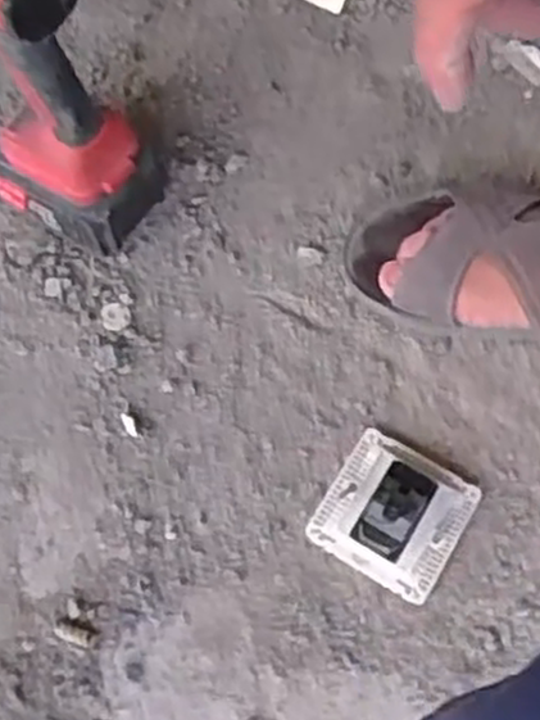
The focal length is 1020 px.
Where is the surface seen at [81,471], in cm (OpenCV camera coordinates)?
(-12.0, 7.1, 65.7)

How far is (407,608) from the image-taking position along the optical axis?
0.62m

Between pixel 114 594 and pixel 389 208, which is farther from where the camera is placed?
pixel 389 208

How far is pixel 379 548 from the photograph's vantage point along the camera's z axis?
0.62 metres

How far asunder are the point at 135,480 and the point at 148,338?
0.321 ft

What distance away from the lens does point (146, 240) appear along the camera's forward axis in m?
0.72

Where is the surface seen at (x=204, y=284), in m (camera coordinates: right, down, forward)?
(-0.046, -0.053, 0.708)

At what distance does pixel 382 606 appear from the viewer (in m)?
0.62

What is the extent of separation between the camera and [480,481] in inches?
25.55

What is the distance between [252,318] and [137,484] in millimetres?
135

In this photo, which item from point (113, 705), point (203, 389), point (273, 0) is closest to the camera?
point (113, 705)

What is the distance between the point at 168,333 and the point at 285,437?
4.21 inches

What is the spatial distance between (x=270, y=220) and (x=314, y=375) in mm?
122

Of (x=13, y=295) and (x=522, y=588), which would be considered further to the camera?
(x=13, y=295)

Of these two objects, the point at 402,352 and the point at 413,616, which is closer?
the point at 413,616

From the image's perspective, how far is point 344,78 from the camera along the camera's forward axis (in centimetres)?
77.0

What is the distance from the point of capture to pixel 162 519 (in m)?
0.65

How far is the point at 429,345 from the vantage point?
68.6 cm

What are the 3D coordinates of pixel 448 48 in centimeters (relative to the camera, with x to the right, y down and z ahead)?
(5.0, -8.6, 27.8)

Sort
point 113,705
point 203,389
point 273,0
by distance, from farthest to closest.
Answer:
point 273,0, point 203,389, point 113,705

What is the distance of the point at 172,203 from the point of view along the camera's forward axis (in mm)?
733

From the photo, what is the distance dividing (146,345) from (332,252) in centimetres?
14.4

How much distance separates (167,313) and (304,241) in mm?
109
